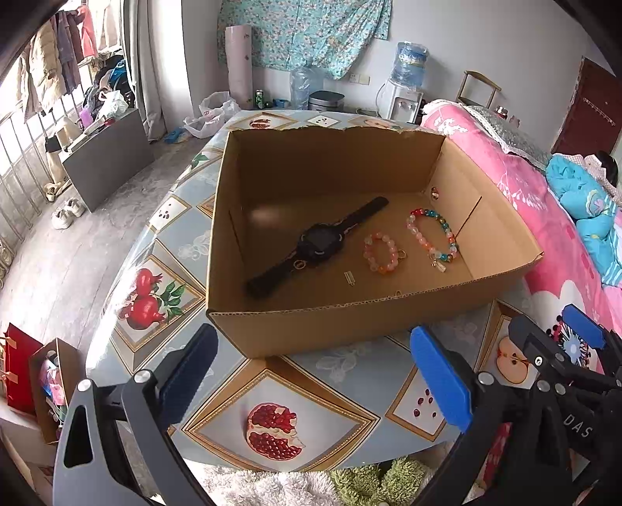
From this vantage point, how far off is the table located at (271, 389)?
Around 183 millimetres
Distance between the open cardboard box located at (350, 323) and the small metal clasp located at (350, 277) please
Around 132 millimetres
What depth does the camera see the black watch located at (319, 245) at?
Around 299 millimetres
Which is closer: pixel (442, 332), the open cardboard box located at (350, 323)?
The open cardboard box located at (350, 323)
